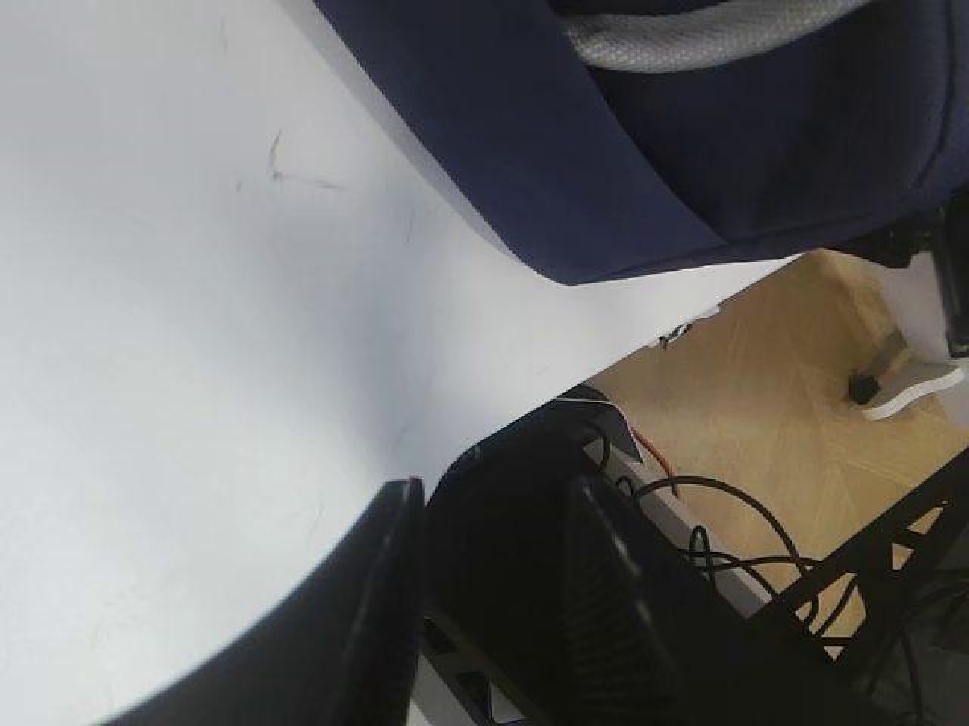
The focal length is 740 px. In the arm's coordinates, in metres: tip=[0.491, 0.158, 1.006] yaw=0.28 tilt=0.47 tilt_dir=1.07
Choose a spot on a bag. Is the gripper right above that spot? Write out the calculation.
Bag: at (682, 136)
Where the gripper would land: (321, 390)
Gap right in the image ≈ 0.094 m
Gap up in the image ≈ 0.092 m
Image right, in the arm's axes = (cos(yaw), sin(yaw)) = (cos(0.28), sin(0.28)) = (0.961, 0.276)
Image up, in the arm's axes = (-sin(yaw), cos(yaw)) = (-0.276, 0.961)
Move = gap right × image right + gap up × image up = 0.094 × (0.961, 0.276) + 0.092 × (-0.276, 0.961) = (0.065, 0.114) m
Goal = tip + move = (0.491, 0.158) + (0.065, 0.114) = (0.556, 0.272) m
Length of the move = √(0.065² + 0.114²) = 0.131 m
Lined up (within 0.02 m)? 0.131 ≥ 0.02, so no
